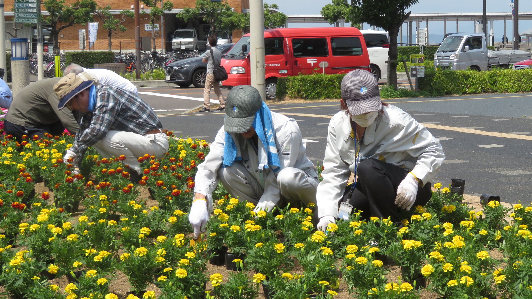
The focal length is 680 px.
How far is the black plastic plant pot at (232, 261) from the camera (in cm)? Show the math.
Opposite edges: (225, 256), (245, 256)
True size ~ 12.0 cm
Size in pixels = 245 - 225 = 20 px
Depth = focal length * true size / size in pixels = 680 * 12.0 / 20 = 408.0 cm
